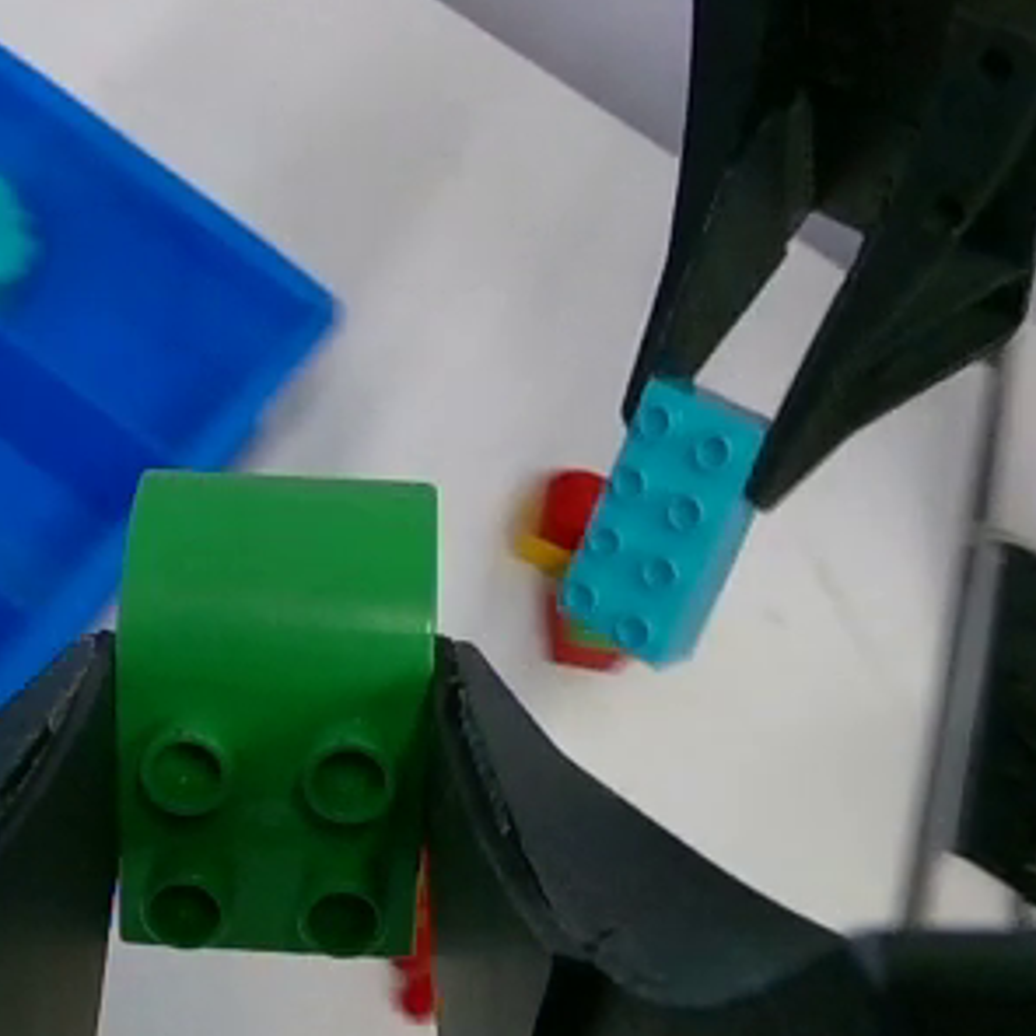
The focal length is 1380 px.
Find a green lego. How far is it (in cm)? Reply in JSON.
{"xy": [274, 642], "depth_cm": 13.3}
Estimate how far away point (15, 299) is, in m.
0.559
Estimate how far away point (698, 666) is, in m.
0.611
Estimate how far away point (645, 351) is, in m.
0.333
